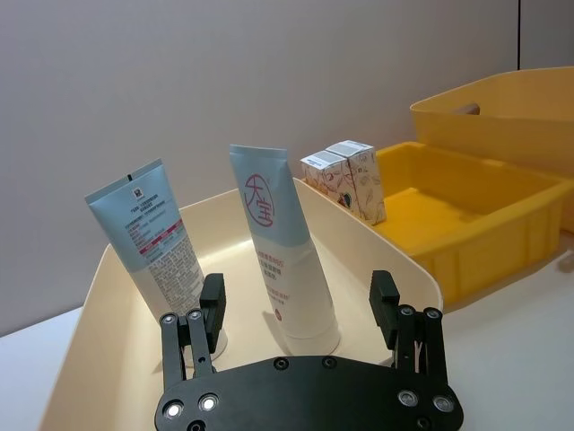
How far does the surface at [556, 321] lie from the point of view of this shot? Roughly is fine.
Approx. 27 cm

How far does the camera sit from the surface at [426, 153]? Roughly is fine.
Approx. 46 cm

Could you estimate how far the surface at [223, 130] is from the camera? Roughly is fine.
Approx. 45 cm

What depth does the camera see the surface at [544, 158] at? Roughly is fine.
Approx. 32 cm

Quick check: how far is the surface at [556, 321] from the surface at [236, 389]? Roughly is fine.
Approx. 27 cm

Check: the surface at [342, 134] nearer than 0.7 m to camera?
Yes

